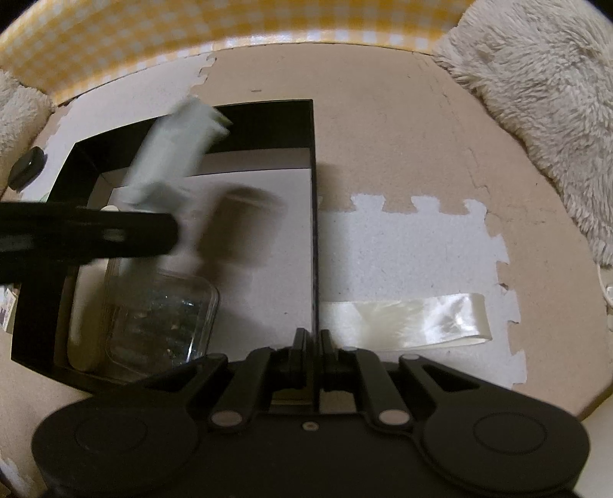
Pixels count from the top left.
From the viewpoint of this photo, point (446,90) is 0.27 m away.
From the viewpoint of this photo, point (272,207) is 0.21 m away.
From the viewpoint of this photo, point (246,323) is 0.18 m away.
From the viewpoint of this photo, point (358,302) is 0.18 m away.
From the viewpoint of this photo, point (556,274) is 0.19 m away.
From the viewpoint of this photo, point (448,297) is 0.17 m away.
